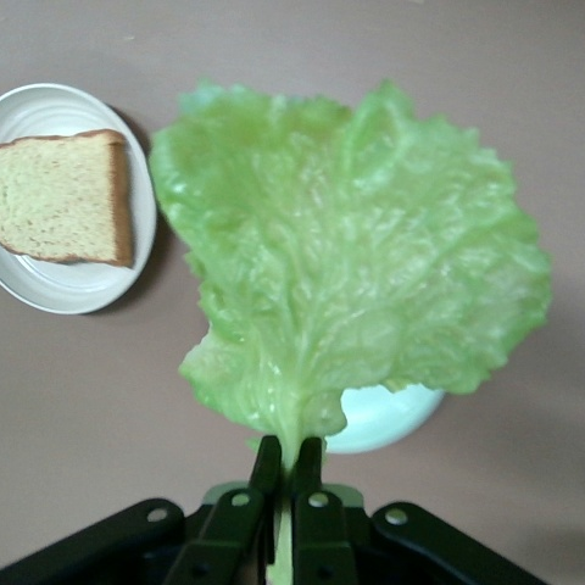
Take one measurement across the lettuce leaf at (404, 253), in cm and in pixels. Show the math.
Physical span ~ 10.1 cm
Edge pixels: (199, 282), (537, 235)
Span in pixels = sqrt((537 - 199)**2 + (282 - 235)**2) = 341 px
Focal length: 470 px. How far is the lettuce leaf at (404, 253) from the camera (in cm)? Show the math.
Distance from the camera = focal length * physical span / span in pixels = 470 * 10.1 / 341 = 13.9 cm
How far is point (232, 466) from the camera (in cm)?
45.3
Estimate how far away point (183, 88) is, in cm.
39.7
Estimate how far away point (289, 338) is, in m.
0.14
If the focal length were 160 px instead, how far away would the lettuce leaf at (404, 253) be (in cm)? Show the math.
Distance from the camera = focal length * physical span / span in pixels = 160 * 10.1 / 341 = 4.7 cm
